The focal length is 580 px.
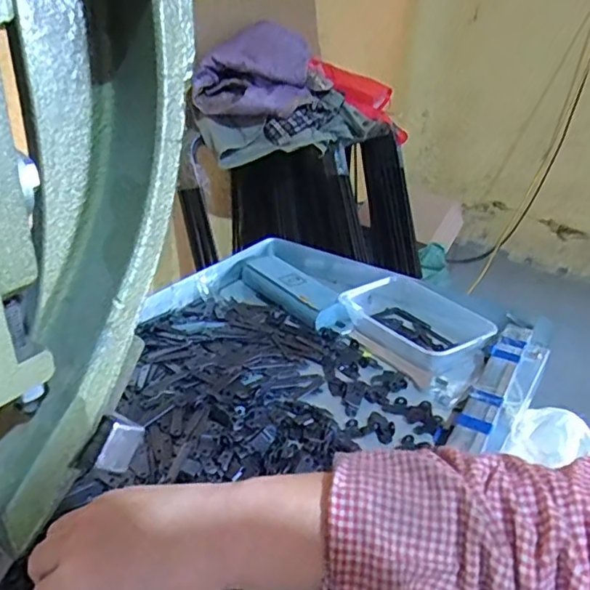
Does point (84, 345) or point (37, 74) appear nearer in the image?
point (37, 74)

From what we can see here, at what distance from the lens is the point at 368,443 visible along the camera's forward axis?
512 millimetres

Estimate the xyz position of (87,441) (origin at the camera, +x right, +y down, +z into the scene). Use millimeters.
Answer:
(-81, 58, 228)

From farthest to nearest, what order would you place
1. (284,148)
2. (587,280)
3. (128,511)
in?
(587,280) → (284,148) → (128,511)

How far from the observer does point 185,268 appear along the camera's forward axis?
1.77 meters

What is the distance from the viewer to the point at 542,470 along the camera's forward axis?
31.5cm

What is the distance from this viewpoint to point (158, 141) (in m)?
0.22

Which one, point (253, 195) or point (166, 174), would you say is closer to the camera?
point (166, 174)

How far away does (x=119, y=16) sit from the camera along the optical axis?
21.1 centimetres

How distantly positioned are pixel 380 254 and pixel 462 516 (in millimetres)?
1634

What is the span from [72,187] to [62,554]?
0.678ft

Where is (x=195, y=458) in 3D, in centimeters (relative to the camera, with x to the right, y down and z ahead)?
(-7.9, 13.1, 46.5)

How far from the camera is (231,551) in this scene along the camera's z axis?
0.997 feet

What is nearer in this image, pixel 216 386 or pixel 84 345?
pixel 84 345

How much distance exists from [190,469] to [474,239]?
2.40 metres

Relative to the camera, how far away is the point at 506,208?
255.1cm

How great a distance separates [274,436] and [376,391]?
0.13 meters

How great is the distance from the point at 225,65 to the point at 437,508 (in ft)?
4.49

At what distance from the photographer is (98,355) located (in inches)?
8.79

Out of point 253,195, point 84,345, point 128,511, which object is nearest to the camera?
point 84,345

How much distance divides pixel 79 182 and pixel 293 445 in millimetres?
333

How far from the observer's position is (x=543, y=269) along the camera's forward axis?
2.58m

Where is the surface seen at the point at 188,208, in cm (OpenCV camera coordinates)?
(-28.3, -23.1, 154.1)
